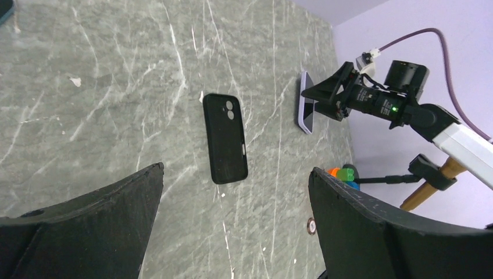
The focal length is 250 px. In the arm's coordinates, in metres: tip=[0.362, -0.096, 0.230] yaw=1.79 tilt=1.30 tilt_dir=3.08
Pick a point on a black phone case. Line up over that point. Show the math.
Black phone case: pixel (225, 129)
Spot straight below the gripper: (112, 191)
Gap right in the image ≈ 0.164 m
Gap up in the image ≈ 0.119 m
Image right, in the arm's axes = (cos(yaw), sin(yaw)) = (cos(1.79), sin(1.79)) = (-0.217, 0.976)
Image up, in the arm's axes = (-sin(yaw), cos(yaw)) = (-0.976, -0.217)
Move = gap right * image right + gap up * image up = 0.164 * (-0.217, 0.976) + 0.119 * (-0.976, -0.217) = (-0.152, 0.134) m
New position = tip + move = (0.362, -0.096) + (-0.152, 0.134) = (0.210, 0.038) m
Distance to move = sqrt((-0.152)^2 + 0.134^2) = 0.203 m
Already lined up (within 0.02 m)? 0.203 >= 0.02, so no
